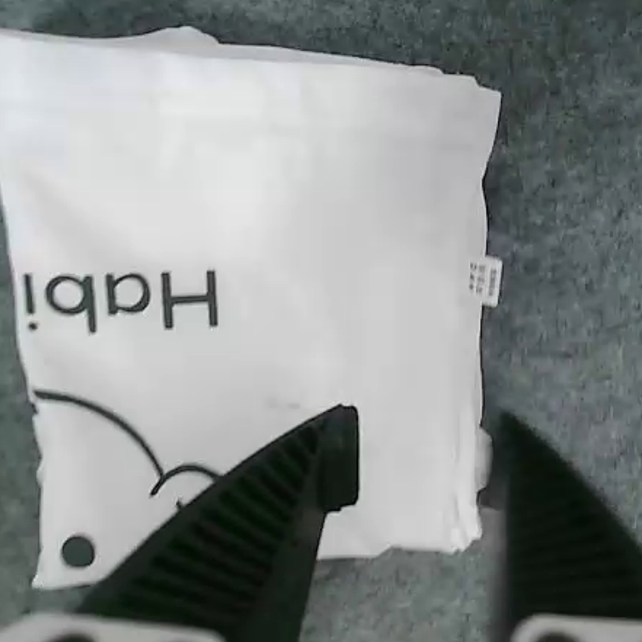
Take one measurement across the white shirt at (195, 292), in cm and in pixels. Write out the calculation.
True size ≈ 15.1 cm
Endpoints: (15, 309), (499, 265)
Size in pixels = √((499 - 15)² + (309 - 265)²) = 486 px
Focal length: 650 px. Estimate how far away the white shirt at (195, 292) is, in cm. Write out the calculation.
Distance from the camera = focal length × true size / size in pixels = 650 × 15.1 / 486 = 20.2 cm
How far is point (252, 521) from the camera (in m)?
0.098
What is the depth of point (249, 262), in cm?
20.7
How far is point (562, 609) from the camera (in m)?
0.083
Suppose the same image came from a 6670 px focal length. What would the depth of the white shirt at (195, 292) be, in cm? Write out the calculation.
Distance from the camera = focal length × true size / size in pixels = 6670 × 15.1 / 486 = 207.2 cm
